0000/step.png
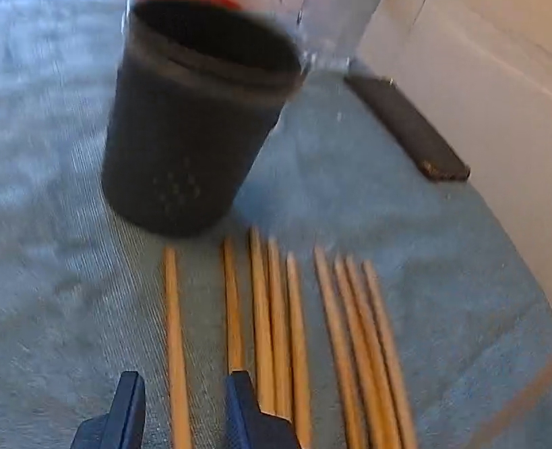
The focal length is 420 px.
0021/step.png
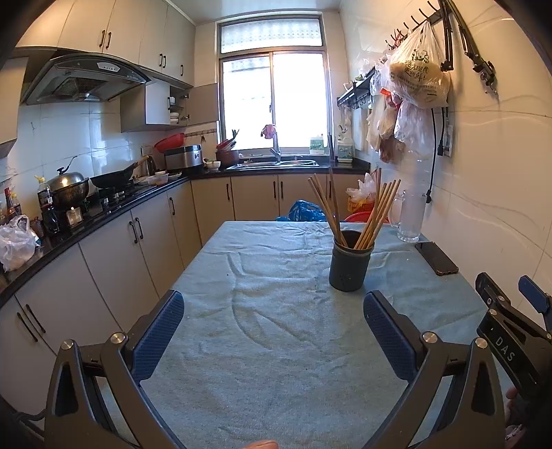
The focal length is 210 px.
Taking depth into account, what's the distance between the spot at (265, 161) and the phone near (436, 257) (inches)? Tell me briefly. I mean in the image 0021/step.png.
Close to 67.4in.
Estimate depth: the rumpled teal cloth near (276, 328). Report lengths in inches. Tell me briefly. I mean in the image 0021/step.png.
The camera is 12.6in from the rumpled teal cloth near (276, 328).
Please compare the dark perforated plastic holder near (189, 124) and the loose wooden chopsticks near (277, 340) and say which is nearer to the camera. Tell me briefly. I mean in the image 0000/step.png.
Going with the dark perforated plastic holder.
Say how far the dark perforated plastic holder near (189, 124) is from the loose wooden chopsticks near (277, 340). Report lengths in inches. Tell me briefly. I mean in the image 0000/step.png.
Roughly 4.1in.
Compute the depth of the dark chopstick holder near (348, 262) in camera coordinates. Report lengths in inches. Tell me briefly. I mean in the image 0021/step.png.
Roughly 14.5in from the viewpoint.
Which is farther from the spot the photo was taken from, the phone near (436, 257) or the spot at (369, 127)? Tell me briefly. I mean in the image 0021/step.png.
The spot at (369, 127) lies farther out.
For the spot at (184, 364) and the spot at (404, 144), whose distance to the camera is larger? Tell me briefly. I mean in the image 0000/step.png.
The spot at (404, 144) is further.
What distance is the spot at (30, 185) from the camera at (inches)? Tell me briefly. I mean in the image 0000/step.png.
Roughly 7.5in.
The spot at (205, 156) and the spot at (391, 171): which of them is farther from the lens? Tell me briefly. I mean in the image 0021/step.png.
The spot at (205, 156) lies farther out.
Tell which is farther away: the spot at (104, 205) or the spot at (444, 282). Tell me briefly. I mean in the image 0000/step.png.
the spot at (444, 282)
